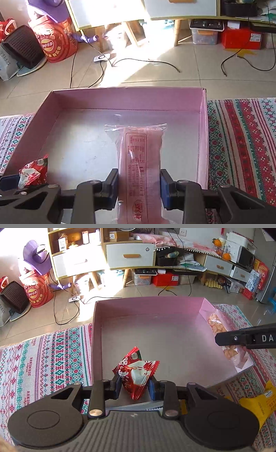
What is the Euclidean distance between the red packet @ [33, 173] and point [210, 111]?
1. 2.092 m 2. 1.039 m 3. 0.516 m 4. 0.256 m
4

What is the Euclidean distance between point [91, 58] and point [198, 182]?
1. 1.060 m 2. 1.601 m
1

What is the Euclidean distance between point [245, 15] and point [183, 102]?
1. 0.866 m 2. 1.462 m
1

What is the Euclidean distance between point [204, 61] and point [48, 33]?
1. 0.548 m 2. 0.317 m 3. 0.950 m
3

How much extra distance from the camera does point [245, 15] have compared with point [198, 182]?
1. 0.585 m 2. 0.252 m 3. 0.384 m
1

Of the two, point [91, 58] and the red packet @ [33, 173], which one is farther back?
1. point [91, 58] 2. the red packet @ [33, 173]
1

